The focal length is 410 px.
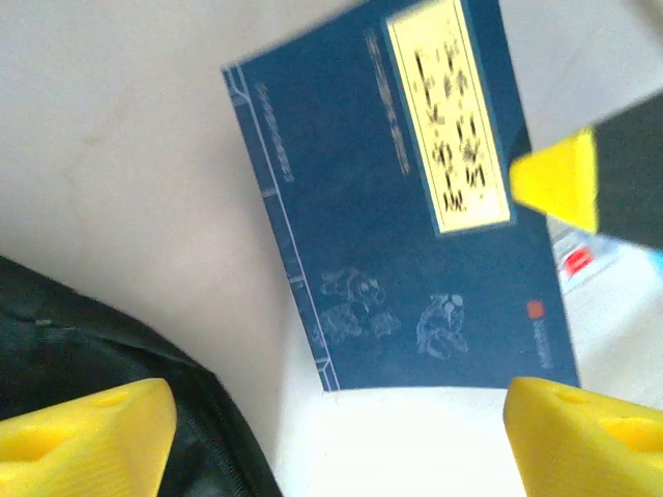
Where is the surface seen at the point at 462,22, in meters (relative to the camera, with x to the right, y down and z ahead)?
(0.050, -0.086, 0.154)

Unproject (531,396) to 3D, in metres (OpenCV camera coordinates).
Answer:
(0.040, 0.030, 0.082)

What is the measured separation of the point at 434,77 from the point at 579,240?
213 mm

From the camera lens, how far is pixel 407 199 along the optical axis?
184 millimetres

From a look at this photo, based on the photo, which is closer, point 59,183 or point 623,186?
point 623,186

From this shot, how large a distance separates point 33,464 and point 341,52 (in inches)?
6.83

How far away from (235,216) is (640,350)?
0.330 meters

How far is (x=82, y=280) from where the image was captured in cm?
24.0

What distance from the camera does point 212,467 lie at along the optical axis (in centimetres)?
18.7

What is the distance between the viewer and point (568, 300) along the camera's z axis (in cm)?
31.3

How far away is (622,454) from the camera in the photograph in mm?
61

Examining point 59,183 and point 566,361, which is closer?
point 566,361

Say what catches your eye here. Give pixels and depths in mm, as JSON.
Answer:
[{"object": "black backpack", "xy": [85, 357], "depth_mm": 189}, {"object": "thin navy book", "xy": [404, 229], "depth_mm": 189}]

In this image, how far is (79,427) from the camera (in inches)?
2.79

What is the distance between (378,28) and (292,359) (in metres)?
0.193

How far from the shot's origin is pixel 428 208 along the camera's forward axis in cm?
18.1

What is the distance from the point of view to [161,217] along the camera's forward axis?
0.255 metres

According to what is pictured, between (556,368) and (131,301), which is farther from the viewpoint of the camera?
(131,301)
